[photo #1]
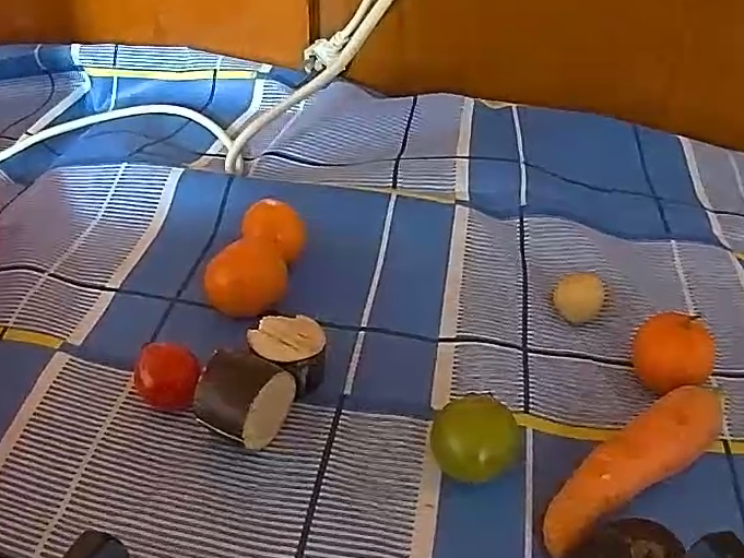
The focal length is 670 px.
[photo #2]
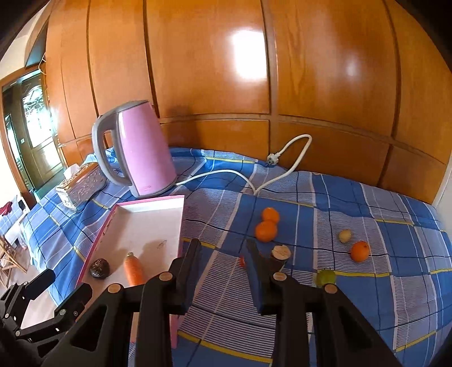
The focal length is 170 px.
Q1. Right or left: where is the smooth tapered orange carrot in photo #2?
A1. Left.

